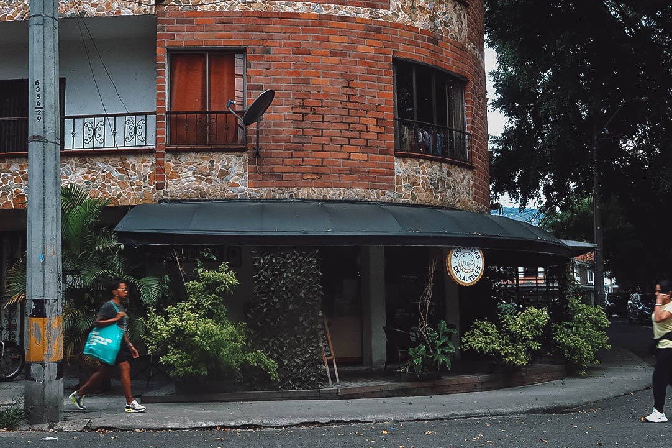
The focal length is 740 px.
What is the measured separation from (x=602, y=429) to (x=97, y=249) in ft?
24.4

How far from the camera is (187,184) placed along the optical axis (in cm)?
1237

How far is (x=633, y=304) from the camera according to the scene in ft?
128

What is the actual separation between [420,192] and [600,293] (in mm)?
12594

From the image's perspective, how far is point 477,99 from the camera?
49.8 ft

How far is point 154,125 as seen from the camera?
1356 centimetres

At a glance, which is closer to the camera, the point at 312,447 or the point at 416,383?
the point at 312,447

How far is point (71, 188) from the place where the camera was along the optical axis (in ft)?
39.3

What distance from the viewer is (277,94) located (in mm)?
12517

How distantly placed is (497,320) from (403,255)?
2209mm

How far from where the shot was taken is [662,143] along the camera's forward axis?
68.2 feet

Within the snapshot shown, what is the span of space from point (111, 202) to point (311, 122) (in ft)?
12.0

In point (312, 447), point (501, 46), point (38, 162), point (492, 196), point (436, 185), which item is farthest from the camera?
point (492, 196)

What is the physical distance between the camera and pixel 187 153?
12458 millimetres

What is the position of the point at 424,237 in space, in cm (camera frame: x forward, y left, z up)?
(1134, -135, -20)

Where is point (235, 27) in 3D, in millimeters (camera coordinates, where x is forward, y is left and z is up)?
(12614, 1695, 3328)

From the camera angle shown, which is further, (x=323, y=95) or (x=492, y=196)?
(x=492, y=196)

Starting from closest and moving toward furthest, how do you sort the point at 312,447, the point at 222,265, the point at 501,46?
the point at 312,447, the point at 222,265, the point at 501,46

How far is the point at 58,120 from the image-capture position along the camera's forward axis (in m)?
9.33

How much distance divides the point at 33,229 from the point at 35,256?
327mm

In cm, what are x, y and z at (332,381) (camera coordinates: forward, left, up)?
(1201, 6, -254)

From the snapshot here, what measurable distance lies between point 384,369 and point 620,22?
14.8 metres
